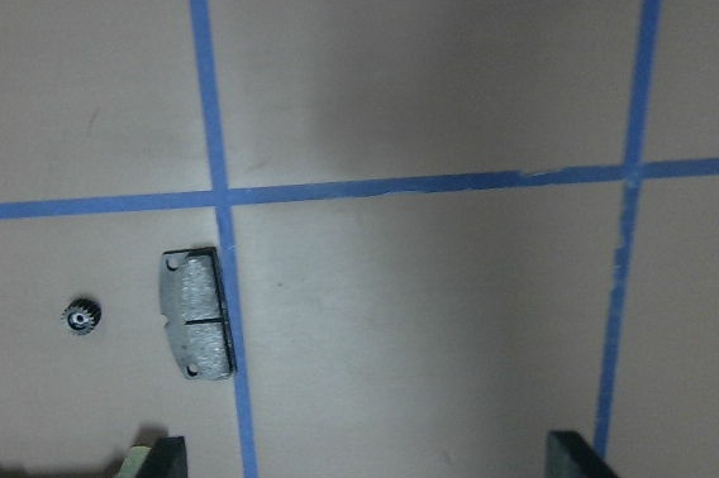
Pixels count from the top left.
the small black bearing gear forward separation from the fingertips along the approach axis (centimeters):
24.6
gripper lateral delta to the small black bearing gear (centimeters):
17.9 to the left
